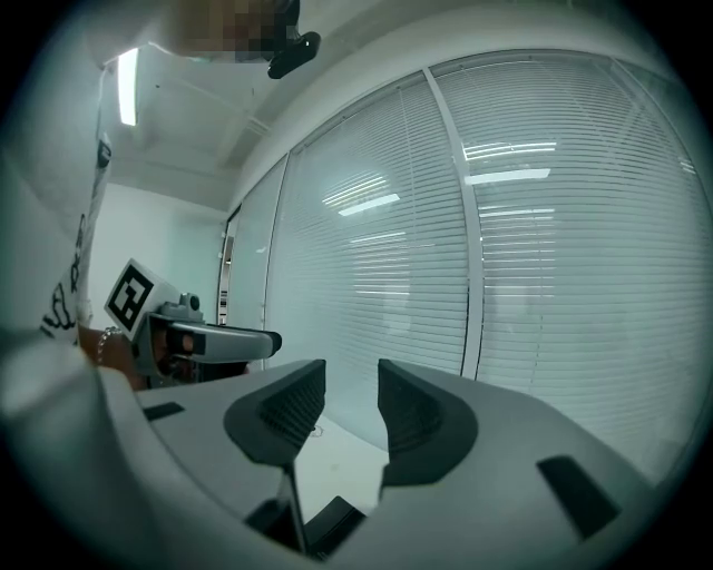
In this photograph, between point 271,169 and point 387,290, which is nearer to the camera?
point 387,290

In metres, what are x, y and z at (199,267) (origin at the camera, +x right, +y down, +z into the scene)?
(-2.433, -0.219, 2.045)

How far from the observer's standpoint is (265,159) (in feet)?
4.841

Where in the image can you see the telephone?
[329, 524]

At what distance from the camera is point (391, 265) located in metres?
0.542

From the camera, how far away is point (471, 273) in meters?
0.361

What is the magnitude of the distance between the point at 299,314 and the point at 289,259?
0.314 meters

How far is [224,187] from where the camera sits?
7.609 ft

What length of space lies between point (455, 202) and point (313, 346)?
2.536ft

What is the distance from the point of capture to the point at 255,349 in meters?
0.120

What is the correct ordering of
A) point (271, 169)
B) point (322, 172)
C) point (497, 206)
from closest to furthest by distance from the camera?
point (497, 206) < point (322, 172) < point (271, 169)

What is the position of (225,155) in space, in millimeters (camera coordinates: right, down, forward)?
(-2283, -2203, 2055)

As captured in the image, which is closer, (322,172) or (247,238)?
(322,172)

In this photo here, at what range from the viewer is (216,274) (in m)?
2.226

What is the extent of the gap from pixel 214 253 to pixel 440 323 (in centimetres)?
313.2

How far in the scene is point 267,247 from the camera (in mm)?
1059

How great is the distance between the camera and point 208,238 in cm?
214.4

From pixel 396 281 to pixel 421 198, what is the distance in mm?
283
